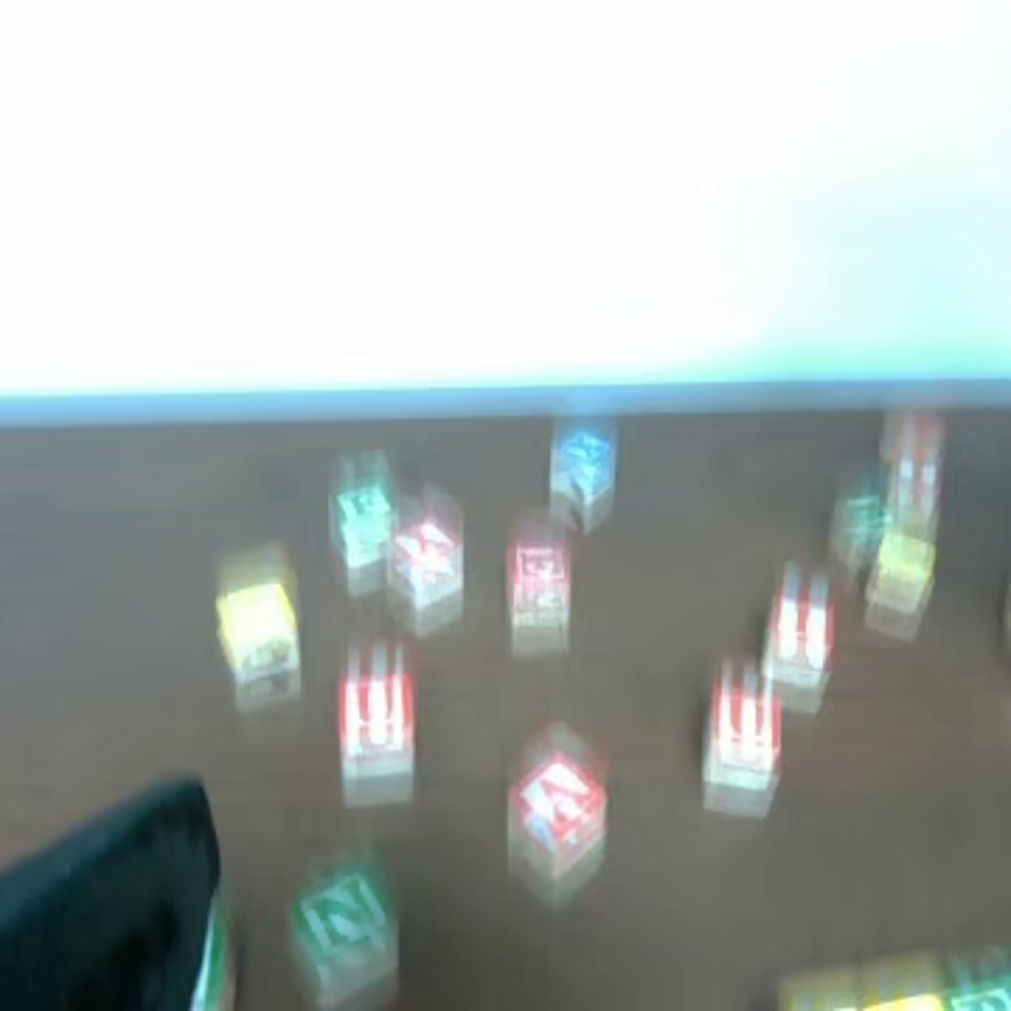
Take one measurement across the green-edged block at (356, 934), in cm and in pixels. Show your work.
Real span ≈ 3.3 cm
Edge pixels: (298, 954), (394, 922)
Span in pixels = √((394 − 298)² + (954 − 922)²) = 101 px
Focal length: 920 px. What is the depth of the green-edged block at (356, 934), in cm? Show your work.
Depth = focal length × real span / span in pixels = 920 × 3.3 / 101 = 30.1 cm
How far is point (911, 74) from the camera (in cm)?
59.2
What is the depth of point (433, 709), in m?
0.430
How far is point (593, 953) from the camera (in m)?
0.347
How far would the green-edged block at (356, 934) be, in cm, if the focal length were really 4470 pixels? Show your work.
Depth = focal length × real span / span in pixels = 4470 × 3.3 / 101 = 146.0 cm
